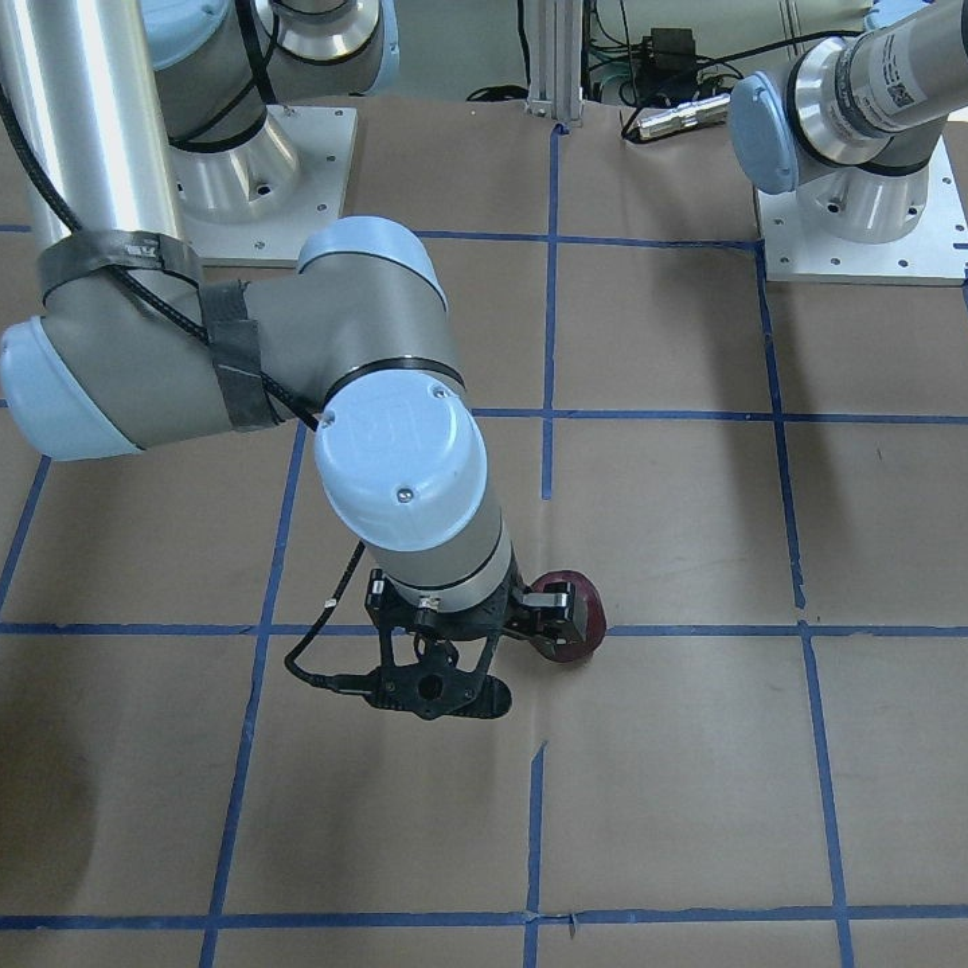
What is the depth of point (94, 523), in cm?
88.6
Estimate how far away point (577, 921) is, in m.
0.735
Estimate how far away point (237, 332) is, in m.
0.474
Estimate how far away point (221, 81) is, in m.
0.929
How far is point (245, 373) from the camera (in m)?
0.476
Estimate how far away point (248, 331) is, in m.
0.476
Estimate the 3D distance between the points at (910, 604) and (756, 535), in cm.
15.8
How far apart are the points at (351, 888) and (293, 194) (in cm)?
76.1
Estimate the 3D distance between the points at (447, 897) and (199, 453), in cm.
49.2
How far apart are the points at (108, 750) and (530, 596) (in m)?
0.421
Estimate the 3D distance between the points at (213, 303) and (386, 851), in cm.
47.4
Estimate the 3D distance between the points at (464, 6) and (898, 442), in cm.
193.3
